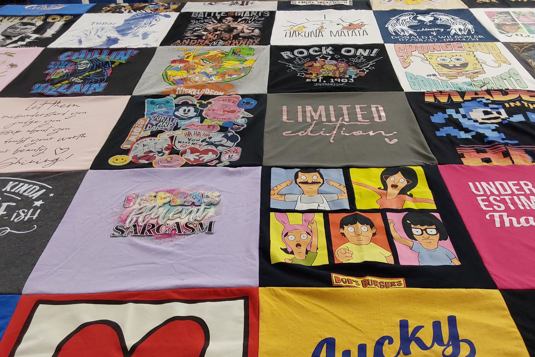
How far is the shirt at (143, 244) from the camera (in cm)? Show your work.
Edge pixels: (22, 289), (258, 281)
Physical size ~ 43.5 cm
Apparent size = sqrt((258 - 22)**2 + (289 - 281)**2) = 236 px
Focal length ~ 500 px
Distance from the camera = focal length * physical size / apparent size = 500 * 43.5 / 236 = 92.2 cm
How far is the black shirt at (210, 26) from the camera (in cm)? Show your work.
Edge pixels: (169, 29), (272, 28)
Physical size ~ 36.5 cm
Apparent size = sqrt((272 - 169)**2 + (29 - 28)**2) = 103 px
Distance from the camera = focal length * physical size / apparent size = 500 * 36.5 / 103 = 177.2 cm
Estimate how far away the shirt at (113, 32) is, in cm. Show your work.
Edge pixels: (49, 46), (177, 13)
Physical size ~ 47.2 cm
Apparent size = sqrt((177 - 49)**2 + (46 - 13)**2) = 132 px
Distance from the camera = focal length * physical size / apparent size = 500 * 47.2 / 132 = 178.8 cm
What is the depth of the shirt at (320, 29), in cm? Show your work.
Edge pixels: (272, 27), (378, 26)
Physical size ~ 37.5 cm
Apparent size = sqrt((378 - 272)**2 + (27 - 26)**2) = 106 px
Distance from the camera = focal length * physical size / apparent size = 500 * 37.5 / 106 = 176.9 cm
